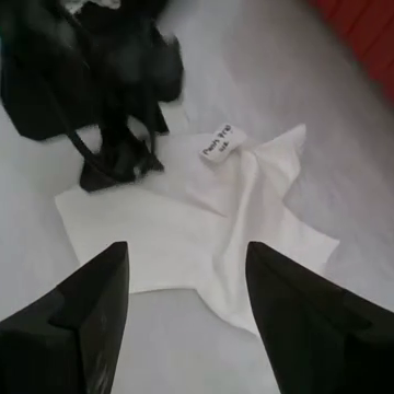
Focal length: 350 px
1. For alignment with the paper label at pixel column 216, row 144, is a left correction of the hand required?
No.
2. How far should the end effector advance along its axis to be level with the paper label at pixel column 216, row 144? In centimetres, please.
About 33.7 centimetres, forward only.
